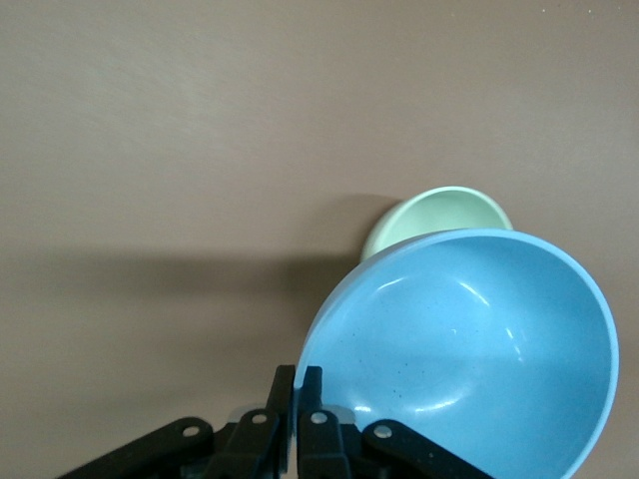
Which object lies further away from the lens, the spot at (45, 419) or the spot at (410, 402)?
The spot at (45, 419) is the more distant one.
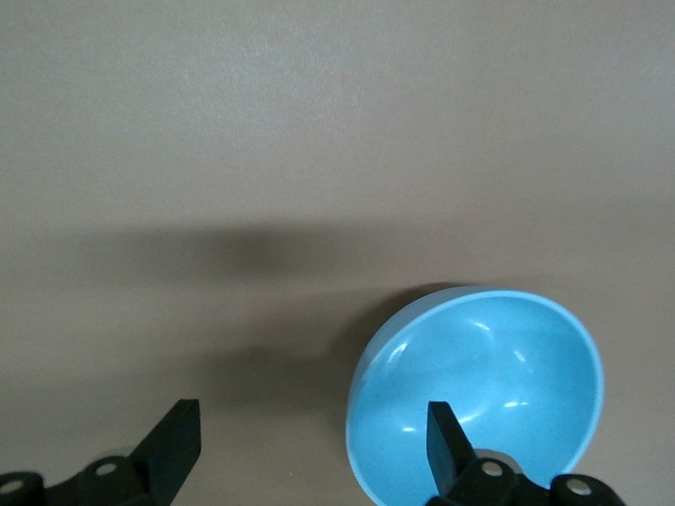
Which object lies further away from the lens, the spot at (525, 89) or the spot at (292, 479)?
The spot at (292, 479) is the more distant one.
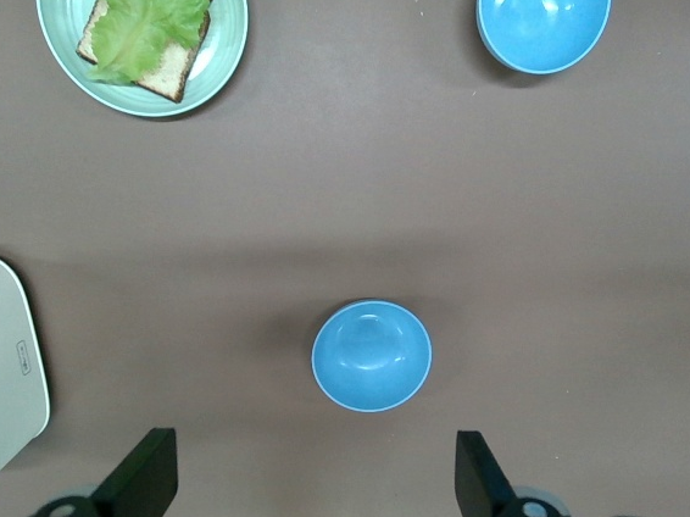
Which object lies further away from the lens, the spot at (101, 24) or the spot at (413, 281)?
The spot at (413, 281) is the more distant one.
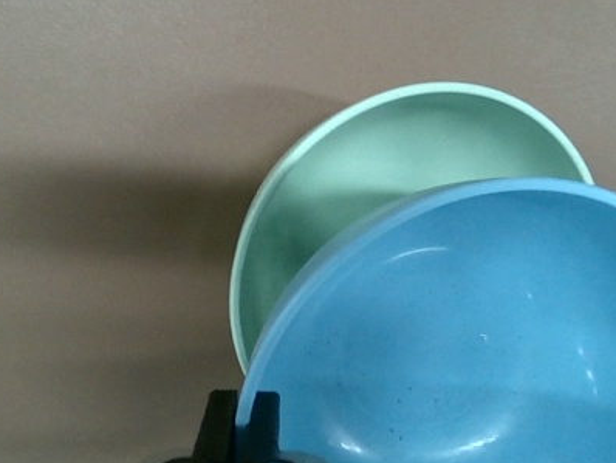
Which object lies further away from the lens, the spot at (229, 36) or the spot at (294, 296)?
The spot at (229, 36) is the more distant one.
